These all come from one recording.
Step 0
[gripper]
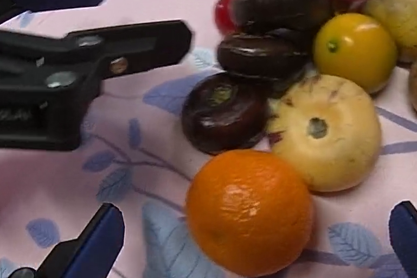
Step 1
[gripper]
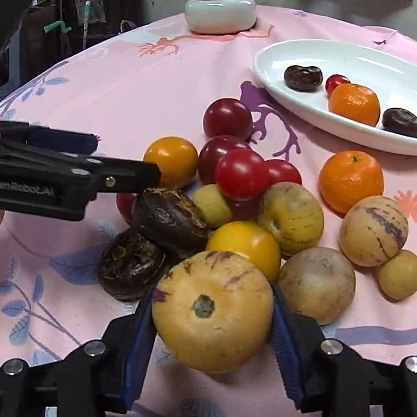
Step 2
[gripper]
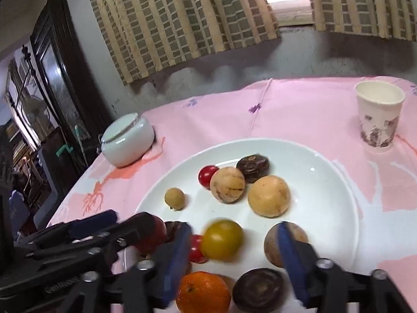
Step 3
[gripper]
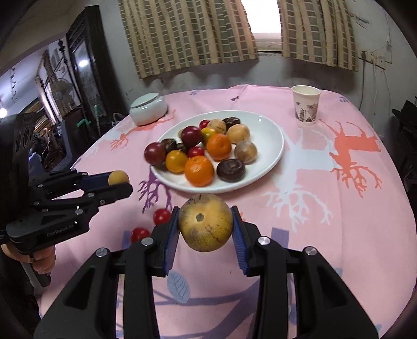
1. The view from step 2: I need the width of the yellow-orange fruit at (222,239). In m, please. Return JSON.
{"value_m": 0.037}
